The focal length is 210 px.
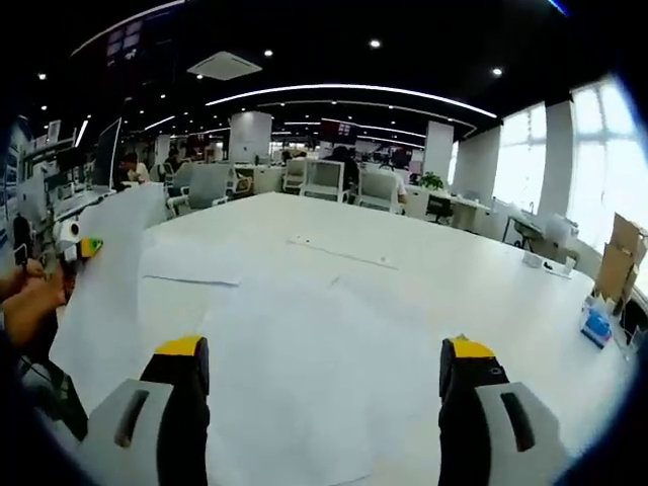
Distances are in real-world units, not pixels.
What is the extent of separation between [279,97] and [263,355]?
6.199 m

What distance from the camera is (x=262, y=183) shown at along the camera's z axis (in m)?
3.588

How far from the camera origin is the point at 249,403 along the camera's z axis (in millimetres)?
157

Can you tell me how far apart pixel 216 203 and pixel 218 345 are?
5.585 ft

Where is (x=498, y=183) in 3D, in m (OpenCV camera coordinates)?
(3.421, -1.216, 3.003)

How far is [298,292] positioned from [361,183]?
223.5cm

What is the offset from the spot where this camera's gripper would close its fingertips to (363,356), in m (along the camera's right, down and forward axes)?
(0.037, 0.082, 0.106)

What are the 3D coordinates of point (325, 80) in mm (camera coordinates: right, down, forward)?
(24, -3329, 3342)

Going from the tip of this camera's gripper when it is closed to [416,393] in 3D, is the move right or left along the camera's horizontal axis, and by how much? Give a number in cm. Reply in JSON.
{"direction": "right", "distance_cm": 9.2}

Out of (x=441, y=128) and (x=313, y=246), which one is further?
(x=441, y=128)

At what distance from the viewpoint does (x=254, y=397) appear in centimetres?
16.5

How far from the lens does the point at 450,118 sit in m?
3.927

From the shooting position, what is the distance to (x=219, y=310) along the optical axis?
0.909ft

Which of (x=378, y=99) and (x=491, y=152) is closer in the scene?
(x=491, y=152)

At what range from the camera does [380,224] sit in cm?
79.9

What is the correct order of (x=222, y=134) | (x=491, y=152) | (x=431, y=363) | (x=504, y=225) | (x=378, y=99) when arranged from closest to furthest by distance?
(x=431, y=363) → (x=504, y=225) → (x=491, y=152) → (x=378, y=99) → (x=222, y=134)

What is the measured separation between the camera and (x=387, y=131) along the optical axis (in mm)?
5202

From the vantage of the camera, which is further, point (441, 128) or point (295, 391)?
point (441, 128)

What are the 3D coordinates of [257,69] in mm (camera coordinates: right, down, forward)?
(-1054, -2794, 2380)

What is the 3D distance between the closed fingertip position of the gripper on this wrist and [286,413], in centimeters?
11.8

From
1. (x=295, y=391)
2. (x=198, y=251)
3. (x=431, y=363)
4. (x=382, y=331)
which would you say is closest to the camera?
(x=295, y=391)

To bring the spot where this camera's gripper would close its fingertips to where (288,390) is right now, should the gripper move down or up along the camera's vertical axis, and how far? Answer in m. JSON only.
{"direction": "down", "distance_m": 0.094}

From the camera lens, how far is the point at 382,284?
1.311ft

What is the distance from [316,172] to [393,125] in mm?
4346

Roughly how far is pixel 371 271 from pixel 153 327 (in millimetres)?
414

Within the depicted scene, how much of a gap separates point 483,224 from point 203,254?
3.406 metres

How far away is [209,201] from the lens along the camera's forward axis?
189.4 centimetres
